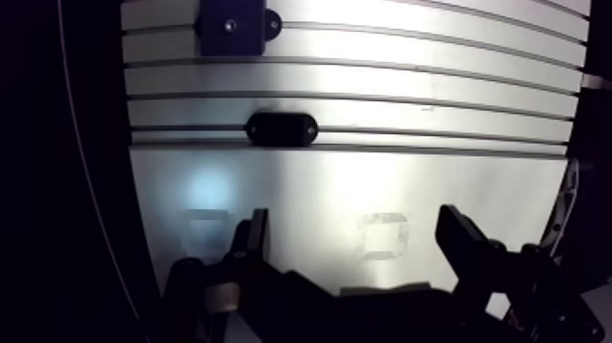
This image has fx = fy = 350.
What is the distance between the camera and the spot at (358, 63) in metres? 0.477 m
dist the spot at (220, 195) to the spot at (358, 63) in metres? 0.290 m
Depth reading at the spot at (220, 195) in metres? 0.544 m
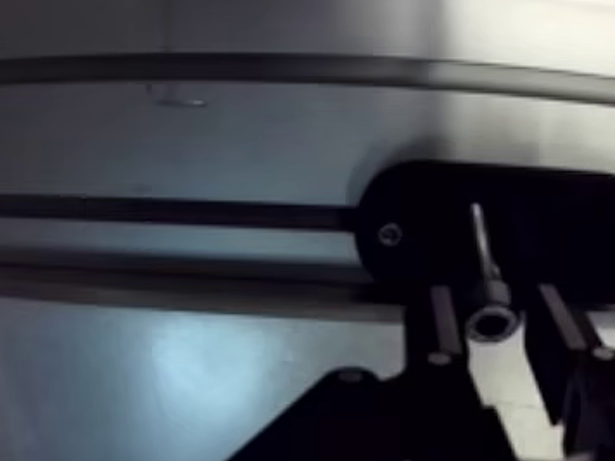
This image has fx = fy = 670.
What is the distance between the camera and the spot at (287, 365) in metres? 0.232 m
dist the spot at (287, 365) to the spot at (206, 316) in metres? 0.034 m
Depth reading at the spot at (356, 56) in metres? 0.201 m
